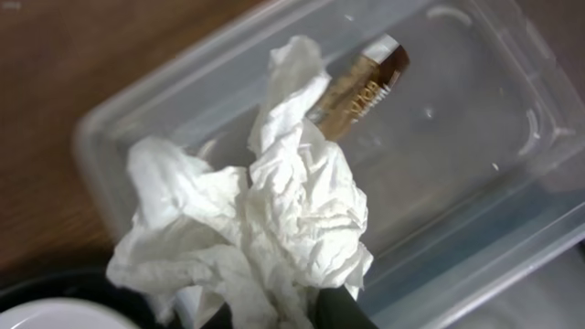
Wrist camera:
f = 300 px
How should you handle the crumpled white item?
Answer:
Grip it gently but securely, since thin paper can tear or slip away.
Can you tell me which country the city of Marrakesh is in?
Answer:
Marrakesh is in Morocco.
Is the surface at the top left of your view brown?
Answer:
Yes, it's brown.
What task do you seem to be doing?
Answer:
I seem to be moving a crumpled tissue into or out of a clear plastic container.
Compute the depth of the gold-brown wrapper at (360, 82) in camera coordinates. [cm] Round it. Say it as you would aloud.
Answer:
twenty-five centimetres
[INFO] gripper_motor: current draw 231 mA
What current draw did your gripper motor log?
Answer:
231 mA
